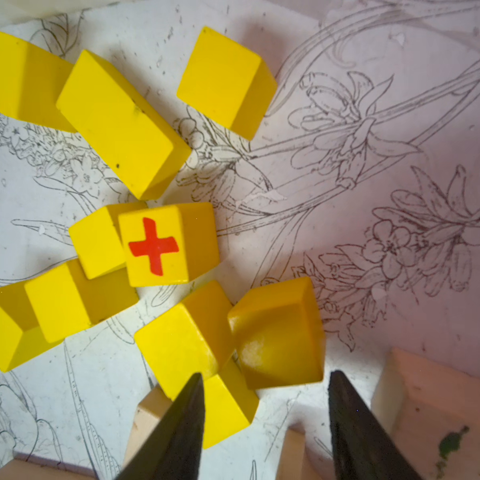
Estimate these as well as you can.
### If rows were numbered upward starting from the bottom edge, which of the cross cube near (167, 235) or the yellow cube near (229, 82) would be in a higher-numbered row?
a) the yellow cube
b) the cross cube
a

### Say someone nudges the cross cube near (167, 235) straight toward the middle of the picture. Would it slide left or right?
a) left
b) right
b

